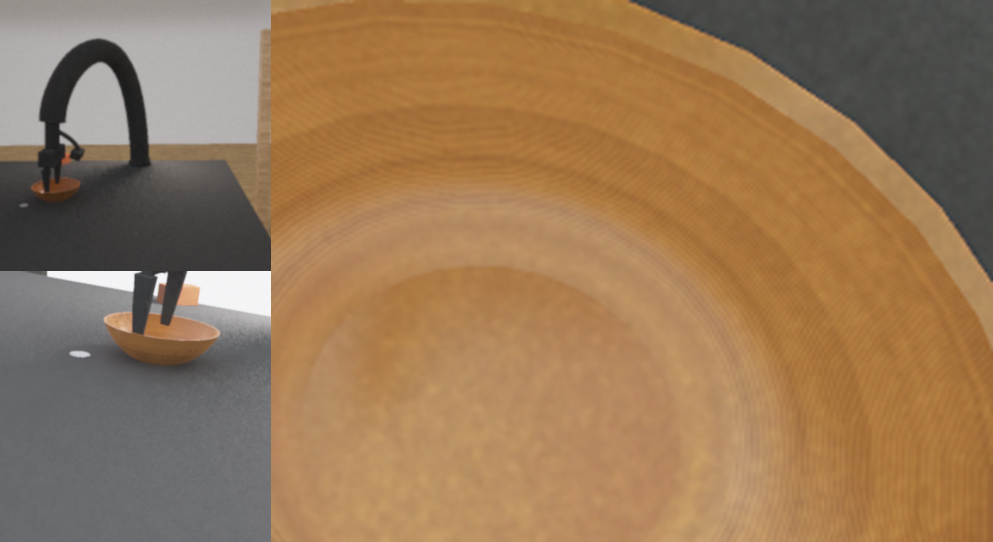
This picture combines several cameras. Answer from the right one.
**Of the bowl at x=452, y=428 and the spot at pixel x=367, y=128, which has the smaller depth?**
The spot at pixel x=367, y=128

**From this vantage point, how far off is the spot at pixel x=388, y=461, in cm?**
15 cm

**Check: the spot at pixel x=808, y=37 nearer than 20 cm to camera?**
Yes

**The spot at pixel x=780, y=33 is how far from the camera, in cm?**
13 cm

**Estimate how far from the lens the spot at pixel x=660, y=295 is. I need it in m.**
0.14 m

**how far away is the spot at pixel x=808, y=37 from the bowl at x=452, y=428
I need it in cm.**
8 cm

